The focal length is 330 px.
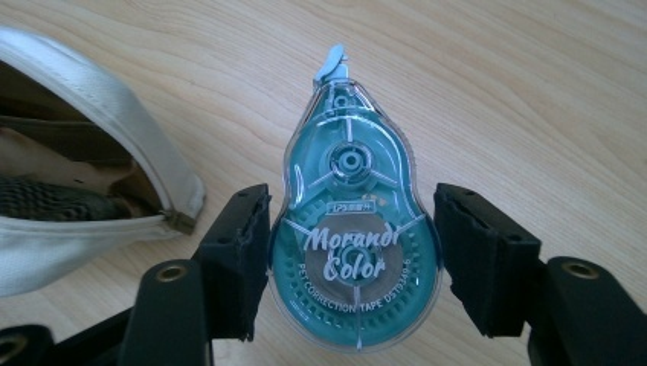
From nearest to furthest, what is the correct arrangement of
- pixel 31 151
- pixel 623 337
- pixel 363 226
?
pixel 623 337, pixel 363 226, pixel 31 151

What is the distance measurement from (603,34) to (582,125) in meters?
0.081

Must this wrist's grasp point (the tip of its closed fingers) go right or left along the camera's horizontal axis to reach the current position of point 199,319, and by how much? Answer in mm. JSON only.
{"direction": "left", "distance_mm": 29}

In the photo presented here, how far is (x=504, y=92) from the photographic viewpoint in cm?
22.5

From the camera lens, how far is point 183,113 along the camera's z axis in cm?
22.0

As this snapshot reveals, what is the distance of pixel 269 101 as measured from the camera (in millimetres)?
223

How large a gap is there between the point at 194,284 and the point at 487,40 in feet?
0.848

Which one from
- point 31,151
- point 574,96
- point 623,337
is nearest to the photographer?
point 623,337

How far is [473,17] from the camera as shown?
0.805 ft

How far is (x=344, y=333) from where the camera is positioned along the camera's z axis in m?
0.079

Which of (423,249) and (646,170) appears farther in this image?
(646,170)

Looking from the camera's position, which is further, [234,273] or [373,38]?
[373,38]

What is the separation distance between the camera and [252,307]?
0.245ft

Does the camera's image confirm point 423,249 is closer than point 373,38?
Yes

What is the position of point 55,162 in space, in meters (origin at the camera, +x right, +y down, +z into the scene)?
(-0.154, -0.012, 0.189)

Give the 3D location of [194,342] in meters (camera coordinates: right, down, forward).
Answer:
(-0.019, 0.024, 0.049)

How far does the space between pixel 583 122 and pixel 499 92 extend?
5.7cm

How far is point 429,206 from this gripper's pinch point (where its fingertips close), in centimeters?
10.5

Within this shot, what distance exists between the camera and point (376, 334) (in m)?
0.079

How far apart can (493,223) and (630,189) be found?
200 millimetres

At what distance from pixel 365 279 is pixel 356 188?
0.022 meters

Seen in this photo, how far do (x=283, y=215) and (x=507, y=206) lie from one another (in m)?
0.168

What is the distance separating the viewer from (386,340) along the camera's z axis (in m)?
0.079

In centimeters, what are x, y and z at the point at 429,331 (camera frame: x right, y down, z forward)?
(5.7, 8.0, 17.8)

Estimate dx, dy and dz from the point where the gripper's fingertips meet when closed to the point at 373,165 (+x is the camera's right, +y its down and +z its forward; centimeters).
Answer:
(0.4, -1.1, -2.9)

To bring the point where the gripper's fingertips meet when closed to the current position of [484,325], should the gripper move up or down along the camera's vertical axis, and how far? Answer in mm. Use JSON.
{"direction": "down", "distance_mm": 24}

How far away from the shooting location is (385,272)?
0.260ft
